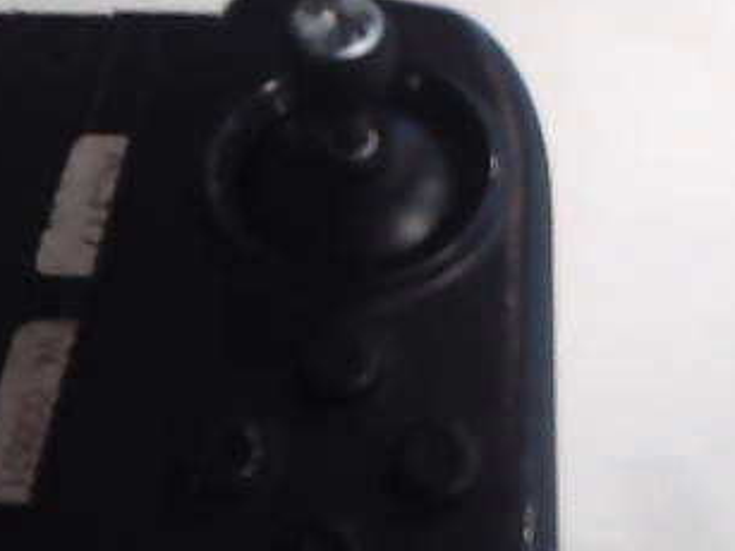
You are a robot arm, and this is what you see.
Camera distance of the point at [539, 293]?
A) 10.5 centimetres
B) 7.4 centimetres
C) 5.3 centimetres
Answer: A)
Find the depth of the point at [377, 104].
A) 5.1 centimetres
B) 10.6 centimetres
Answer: B)
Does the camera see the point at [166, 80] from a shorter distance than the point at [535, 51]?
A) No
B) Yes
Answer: B)
